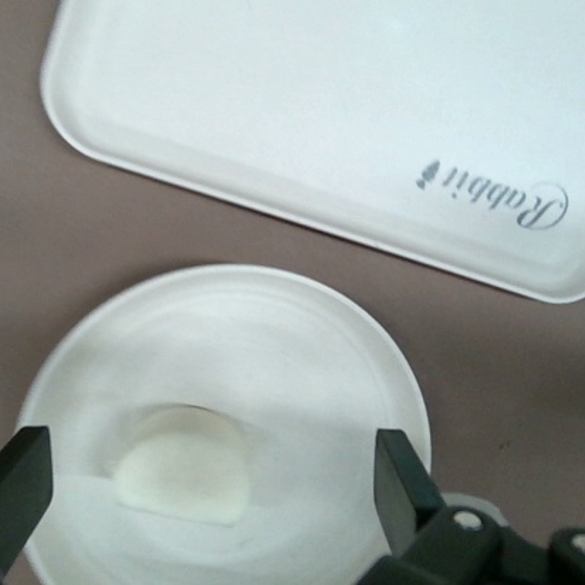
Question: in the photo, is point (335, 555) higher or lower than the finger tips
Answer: In the photo, point (335, 555) appears lower than the finger tips.

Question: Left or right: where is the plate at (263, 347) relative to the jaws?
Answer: Easy: right.

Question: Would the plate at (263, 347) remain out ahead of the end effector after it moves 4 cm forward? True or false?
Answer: True

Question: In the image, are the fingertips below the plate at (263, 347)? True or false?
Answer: True.

